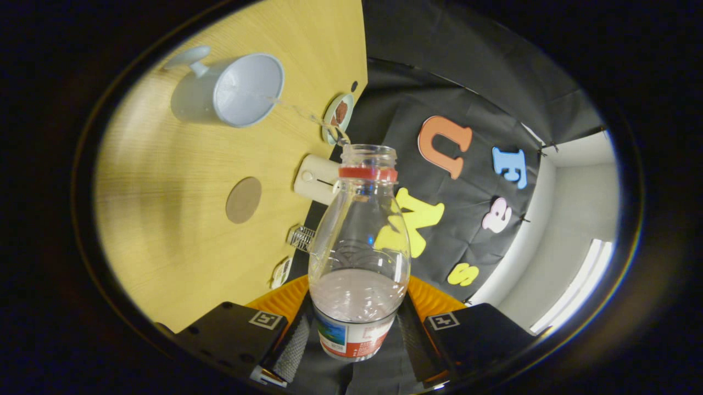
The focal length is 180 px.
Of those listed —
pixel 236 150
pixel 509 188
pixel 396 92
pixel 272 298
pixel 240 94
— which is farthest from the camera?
pixel 509 188

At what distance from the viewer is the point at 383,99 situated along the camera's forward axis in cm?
74.4

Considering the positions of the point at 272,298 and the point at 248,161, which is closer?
the point at 272,298

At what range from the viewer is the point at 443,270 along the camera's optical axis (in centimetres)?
97.4

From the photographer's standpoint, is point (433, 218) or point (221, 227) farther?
point (433, 218)

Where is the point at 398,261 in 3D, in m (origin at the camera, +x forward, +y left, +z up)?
(0.090, -0.022, -0.035)

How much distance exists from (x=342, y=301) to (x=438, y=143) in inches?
36.57

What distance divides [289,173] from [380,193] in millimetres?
428

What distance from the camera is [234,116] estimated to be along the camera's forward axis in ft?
0.39

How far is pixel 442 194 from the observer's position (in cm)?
86.1

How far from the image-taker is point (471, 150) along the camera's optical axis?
0.81 metres

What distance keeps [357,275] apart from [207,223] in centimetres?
30.4

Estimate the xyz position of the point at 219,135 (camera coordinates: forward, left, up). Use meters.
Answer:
(0.193, 0.205, 0.119)

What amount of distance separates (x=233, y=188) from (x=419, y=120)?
33.76 inches

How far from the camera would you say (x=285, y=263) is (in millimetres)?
700

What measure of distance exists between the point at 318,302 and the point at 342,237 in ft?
0.16

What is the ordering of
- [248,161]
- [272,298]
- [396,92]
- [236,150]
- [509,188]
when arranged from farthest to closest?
1. [509,188]
2. [396,92]
3. [248,161]
4. [236,150]
5. [272,298]

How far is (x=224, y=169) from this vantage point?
0.24m

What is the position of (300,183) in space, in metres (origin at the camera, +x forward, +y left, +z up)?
(0.492, 0.159, 0.068)

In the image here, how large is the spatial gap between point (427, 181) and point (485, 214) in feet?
1.59

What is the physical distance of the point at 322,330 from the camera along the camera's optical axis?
9.5cm

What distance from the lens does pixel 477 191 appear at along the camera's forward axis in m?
0.86

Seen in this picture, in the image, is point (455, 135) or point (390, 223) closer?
point (390, 223)
